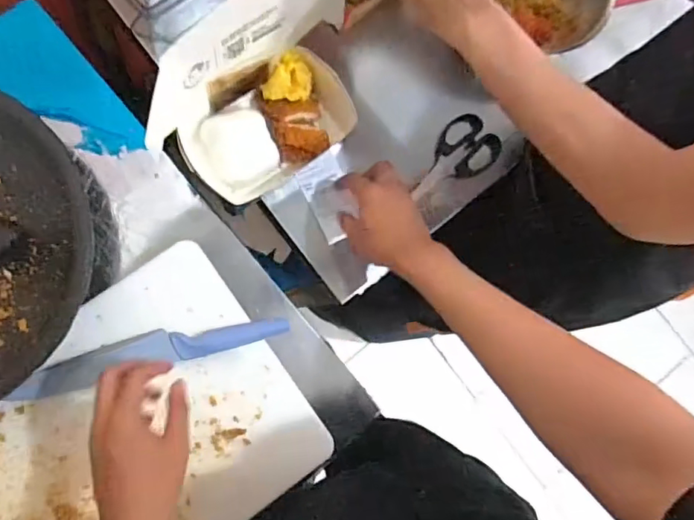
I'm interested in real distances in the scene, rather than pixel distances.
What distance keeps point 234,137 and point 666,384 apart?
1636 millimetres

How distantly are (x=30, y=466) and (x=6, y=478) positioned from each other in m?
0.032

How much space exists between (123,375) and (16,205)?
0.236 m

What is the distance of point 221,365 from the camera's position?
596mm

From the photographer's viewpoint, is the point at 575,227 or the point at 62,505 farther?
the point at 575,227

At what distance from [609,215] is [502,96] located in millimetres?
140

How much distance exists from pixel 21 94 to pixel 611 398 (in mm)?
648

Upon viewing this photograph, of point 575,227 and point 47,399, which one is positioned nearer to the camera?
point 47,399

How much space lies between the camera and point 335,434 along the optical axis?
628 mm

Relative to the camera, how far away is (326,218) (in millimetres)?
662

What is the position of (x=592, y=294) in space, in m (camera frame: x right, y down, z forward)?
(0.281, 0.041, 0.688)

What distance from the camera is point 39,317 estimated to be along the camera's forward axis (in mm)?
511

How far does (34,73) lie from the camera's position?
1.916ft

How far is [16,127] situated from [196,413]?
1.208ft

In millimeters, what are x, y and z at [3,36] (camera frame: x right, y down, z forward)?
(-408, -265, 575)

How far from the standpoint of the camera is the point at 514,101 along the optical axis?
0.511 metres

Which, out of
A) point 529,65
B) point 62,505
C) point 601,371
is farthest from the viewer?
point 62,505

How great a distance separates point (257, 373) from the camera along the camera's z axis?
60.4 centimetres

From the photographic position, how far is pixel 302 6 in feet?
1.906

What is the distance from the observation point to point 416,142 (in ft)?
2.281

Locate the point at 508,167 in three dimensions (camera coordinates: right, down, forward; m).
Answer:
(0.195, -0.118, 0.714)

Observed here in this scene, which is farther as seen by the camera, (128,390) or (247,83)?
(247,83)

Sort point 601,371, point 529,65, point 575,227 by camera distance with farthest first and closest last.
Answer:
point 575,227, point 529,65, point 601,371
